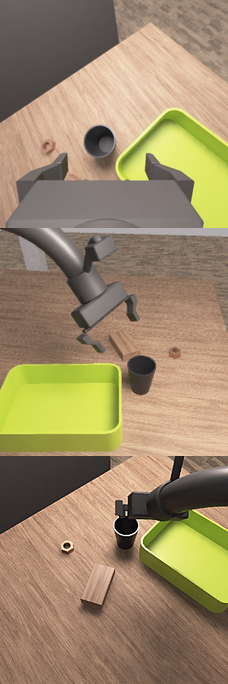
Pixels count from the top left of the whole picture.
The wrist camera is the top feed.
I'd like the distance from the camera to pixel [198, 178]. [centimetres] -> approx. 28.6 cm
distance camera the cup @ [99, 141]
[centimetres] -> approx. 34.1 cm
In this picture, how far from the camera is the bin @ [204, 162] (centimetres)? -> approx. 29.4 cm
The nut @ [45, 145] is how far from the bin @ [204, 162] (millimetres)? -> approx. 389 mm
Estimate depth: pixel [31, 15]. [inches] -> approx. 17.9 in
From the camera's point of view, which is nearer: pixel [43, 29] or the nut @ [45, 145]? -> the nut @ [45, 145]
